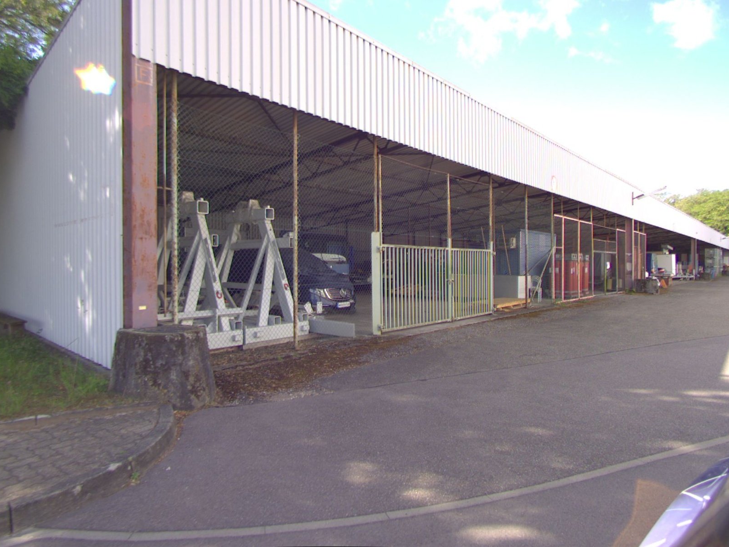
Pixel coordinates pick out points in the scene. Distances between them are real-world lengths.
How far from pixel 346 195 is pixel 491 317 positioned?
11864 mm

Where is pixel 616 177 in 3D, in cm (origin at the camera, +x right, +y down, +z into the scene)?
(1179, -434, 2210)

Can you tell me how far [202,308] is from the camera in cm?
775

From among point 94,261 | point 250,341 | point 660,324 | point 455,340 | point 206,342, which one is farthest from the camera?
point 660,324

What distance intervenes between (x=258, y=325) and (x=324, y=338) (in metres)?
1.35

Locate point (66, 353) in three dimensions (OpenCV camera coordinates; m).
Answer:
(-4.77, 1.24, 6.93)

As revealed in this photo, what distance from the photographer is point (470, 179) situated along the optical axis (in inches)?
833

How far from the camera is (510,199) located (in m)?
25.9

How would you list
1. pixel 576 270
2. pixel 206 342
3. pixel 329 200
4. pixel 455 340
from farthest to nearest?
pixel 329 200, pixel 576 270, pixel 455 340, pixel 206 342

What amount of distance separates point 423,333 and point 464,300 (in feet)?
9.31

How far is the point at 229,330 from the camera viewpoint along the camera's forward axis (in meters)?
7.34

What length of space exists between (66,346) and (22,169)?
4.58 meters

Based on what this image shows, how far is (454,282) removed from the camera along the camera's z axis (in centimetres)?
1145

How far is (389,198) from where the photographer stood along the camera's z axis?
78.4 feet

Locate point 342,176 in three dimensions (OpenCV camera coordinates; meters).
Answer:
(-0.92, -3.85, 18.50)

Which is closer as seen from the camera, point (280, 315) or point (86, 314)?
point (86, 314)

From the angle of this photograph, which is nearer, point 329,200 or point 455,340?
point 455,340

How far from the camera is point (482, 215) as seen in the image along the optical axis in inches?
1290

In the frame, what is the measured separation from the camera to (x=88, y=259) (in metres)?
6.49

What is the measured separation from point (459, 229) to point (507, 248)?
843 inches

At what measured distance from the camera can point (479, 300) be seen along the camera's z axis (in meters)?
12.6

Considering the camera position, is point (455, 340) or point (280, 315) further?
point (455, 340)

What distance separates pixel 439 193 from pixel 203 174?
1242 centimetres
